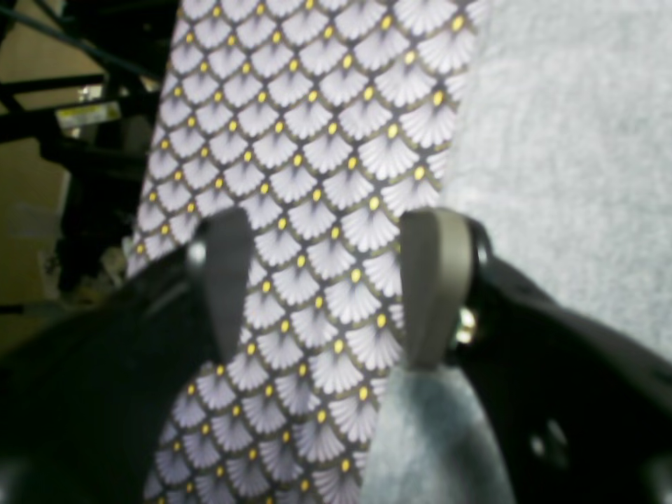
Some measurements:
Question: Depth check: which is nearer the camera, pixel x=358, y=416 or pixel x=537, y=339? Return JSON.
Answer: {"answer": "pixel x=537, y=339"}

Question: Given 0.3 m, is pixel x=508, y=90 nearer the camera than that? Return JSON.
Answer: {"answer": true}

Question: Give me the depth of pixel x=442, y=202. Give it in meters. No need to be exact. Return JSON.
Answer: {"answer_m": 0.19}

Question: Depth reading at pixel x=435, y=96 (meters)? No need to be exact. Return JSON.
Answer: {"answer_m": 0.20}

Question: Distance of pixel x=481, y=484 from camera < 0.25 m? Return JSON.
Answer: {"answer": true}

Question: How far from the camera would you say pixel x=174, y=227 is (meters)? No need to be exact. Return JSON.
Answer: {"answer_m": 0.27}

